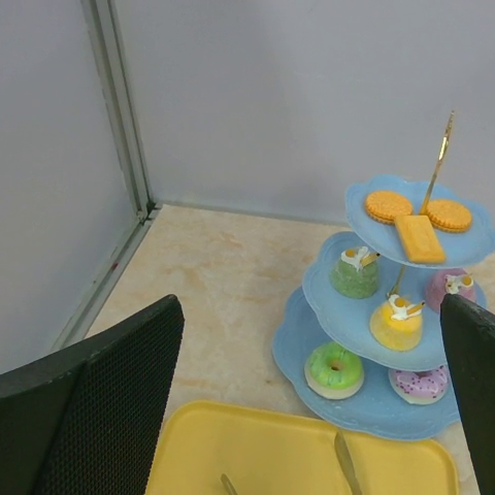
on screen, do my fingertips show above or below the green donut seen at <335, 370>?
The fingertips appear above the green donut seen at <335, 370> in the photo.
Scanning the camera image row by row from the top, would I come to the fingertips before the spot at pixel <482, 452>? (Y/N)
Y.
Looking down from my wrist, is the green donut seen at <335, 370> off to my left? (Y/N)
N
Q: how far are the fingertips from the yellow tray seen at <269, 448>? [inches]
I'd put it at 14.7 in.
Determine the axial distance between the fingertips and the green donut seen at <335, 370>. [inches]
Roughly 5.5 in ahead of the tips.
